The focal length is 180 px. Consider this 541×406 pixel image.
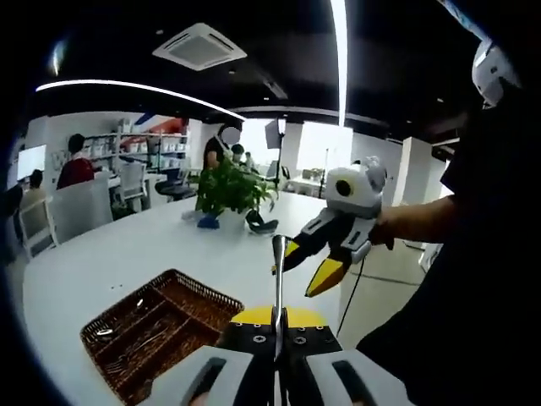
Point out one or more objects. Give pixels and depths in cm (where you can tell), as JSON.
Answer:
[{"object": "brown wicker cutlery basket", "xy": [110, 315]}, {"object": "potted plant", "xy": [230, 190], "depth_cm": 70.2}, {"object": "metal spoon", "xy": [278, 271]}]

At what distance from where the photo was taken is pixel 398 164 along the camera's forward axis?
399.3cm

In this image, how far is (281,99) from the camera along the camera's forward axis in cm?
378.7

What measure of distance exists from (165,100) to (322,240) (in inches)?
233.10

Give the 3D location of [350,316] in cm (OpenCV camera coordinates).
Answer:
(58.3, 80.5, 124.7)

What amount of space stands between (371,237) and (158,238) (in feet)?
2.603

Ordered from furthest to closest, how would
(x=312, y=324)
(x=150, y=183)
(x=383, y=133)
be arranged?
(x=383, y=133) → (x=150, y=183) → (x=312, y=324)

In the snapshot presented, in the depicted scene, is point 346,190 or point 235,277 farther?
point 235,277

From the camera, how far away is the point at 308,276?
0.582m

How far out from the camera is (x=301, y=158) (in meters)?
4.958

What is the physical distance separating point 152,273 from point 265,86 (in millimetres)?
4195

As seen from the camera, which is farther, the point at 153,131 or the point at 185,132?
the point at 185,132

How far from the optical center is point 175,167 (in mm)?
4801

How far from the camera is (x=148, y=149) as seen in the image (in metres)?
2.781

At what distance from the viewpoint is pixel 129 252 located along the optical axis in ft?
1.657

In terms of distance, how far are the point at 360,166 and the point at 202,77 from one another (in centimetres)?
416.2

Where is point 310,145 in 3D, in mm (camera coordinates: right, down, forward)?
(872, -2152, 4764)

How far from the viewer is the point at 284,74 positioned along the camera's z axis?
2.509 meters
